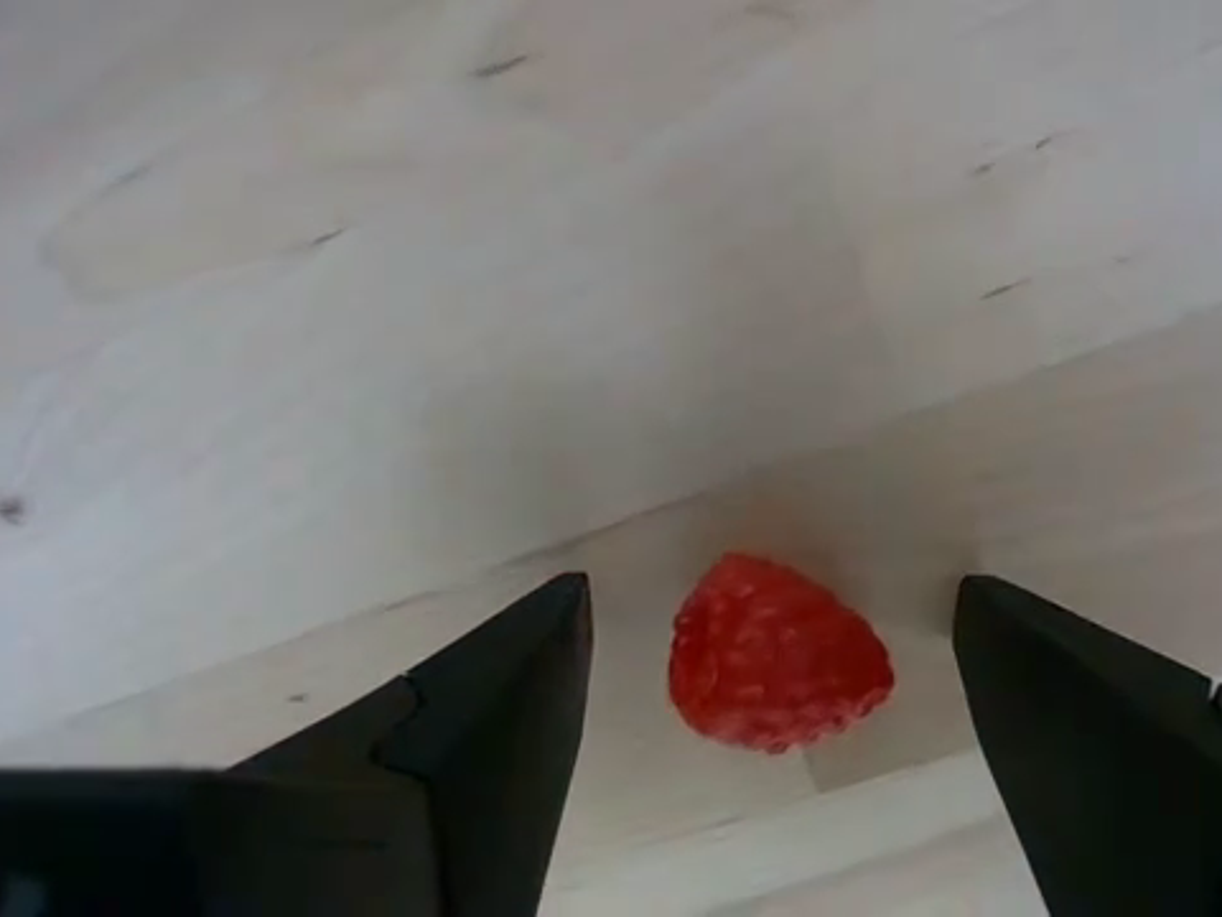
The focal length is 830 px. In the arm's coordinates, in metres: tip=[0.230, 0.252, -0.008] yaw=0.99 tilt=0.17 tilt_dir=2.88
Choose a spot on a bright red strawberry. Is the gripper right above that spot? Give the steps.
Bright red strawberry: at (777, 653)
Spot straight below the gripper: (753, 611)
Offset right in the picture ~ 0.003 m
Offset up in the picture ~ -0.001 m
Picture right, in the arm's axes = (cos(yaw), sin(yaw)) = (cos(0.99), sin(0.99)) = (0.549, 0.836)
Picture up, in the arm's axes = (-sin(yaw), cos(yaw)) = (-0.836, 0.549)
Move = offset right * picture right + offset up * picture up = 0.003 * (0.549, 0.836) + (-0.001) * (-0.836, 0.549) = (0.002, 0.002) m
Target = tip + move = (0.230, 0.252) + (0.002, 0.002) = (0.232, 0.254) m
Distance to move = sqrt(0.002**2 + 0.002**2) = 0.003 m
Lined up (within 0.02 m)? 0.003 < 0.02, so yes
